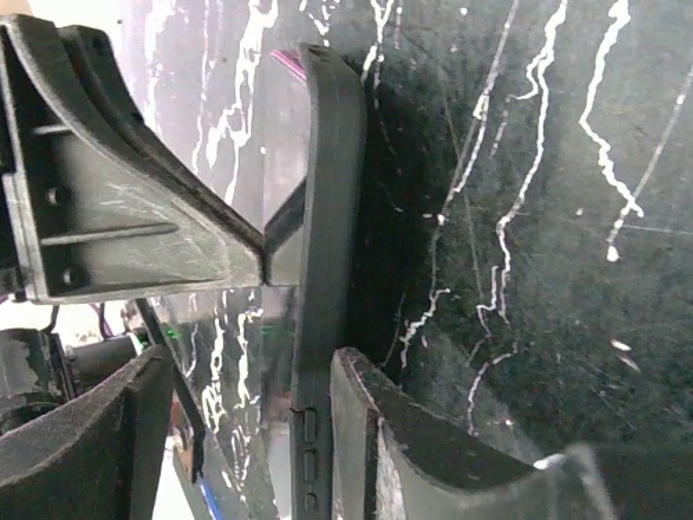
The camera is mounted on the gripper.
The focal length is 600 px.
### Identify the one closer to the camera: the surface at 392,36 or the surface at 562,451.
surface at 562,451

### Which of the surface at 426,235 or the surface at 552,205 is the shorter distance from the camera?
surface at 552,205

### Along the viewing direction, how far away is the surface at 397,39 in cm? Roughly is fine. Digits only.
16

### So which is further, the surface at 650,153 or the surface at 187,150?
surface at 187,150

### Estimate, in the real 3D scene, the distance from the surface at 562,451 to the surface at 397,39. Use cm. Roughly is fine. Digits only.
11

